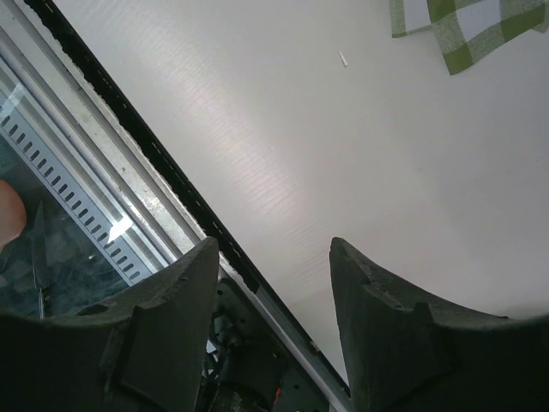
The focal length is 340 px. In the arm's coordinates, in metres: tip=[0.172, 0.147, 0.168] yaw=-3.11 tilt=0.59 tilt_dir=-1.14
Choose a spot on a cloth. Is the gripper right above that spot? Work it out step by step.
Cloth: pixel (472, 27)
Going straight down, the gripper lands at: (319, 164)
Offset right in the image ≈ 0.103 m
Offset up in the image ≈ 0.106 m
Image right, in the arm's axes = (cos(yaw), sin(yaw)) = (cos(-3.11), sin(-3.11)) = (-1.000, -0.032)
Image up, in the arm's axes = (-sin(yaw), cos(yaw)) = (0.032, -1.000)
Move = offset right × image right + offset up × image up = 0.103 × (-1.000, -0.032) + 0.106 × (0.032, -1.000) = (-0.100, -0.109) m
Target = tip + move = (0.172, 0.147) + (-0.100, -0.109) = (0.072, 0.038) m
Distance to move = √((-0.100)² + (-0.109)²) = 0.148 m
Lined up (within 0.02 m)? 0.148 ≥ 0.02, so no
